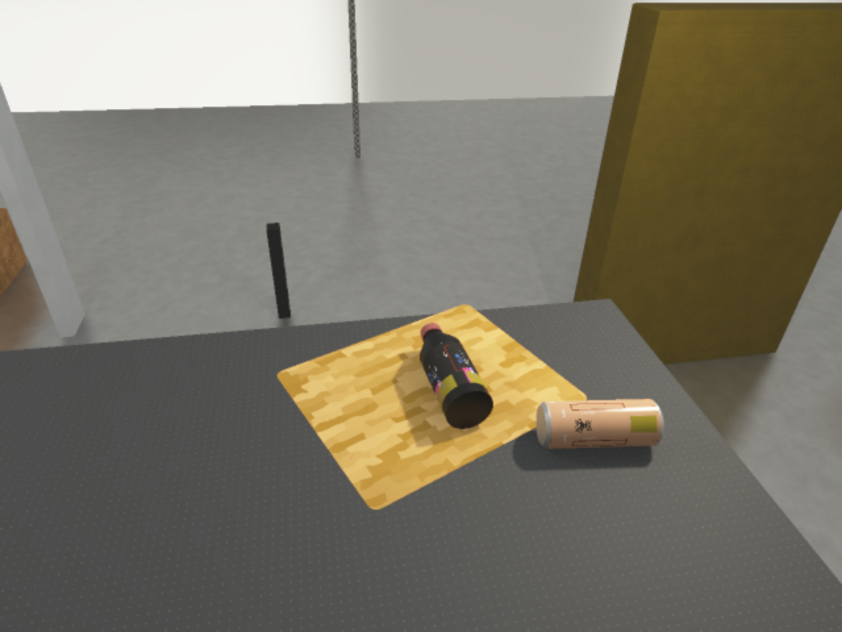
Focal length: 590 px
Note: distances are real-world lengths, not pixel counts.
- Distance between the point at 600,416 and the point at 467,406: 6 inches
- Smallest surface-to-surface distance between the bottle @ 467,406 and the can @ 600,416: 2 inches
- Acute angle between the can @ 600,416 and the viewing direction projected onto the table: 86 degrees
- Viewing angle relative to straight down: 55 degrees
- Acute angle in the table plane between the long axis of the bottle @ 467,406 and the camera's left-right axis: 74 degrees
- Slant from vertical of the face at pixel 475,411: 0 degrees
